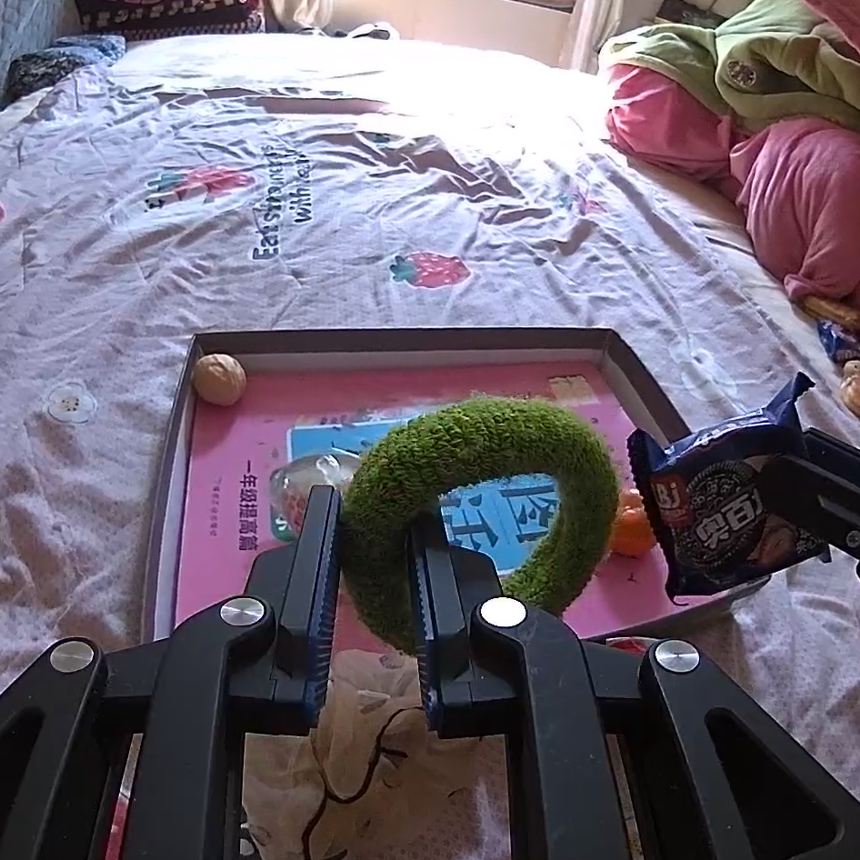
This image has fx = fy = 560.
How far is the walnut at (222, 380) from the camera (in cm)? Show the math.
Real size ≈ 3.5 cm
Edges: (191, 380), (246, 380)
Apparent size = 246 - 191 = 55 px
Distance = focal length · real size / apparent size = 560 · 3.5 / 55 = 35.6 cm
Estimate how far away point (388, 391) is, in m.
0.37
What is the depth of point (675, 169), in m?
0.85
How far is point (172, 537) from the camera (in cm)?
25.7
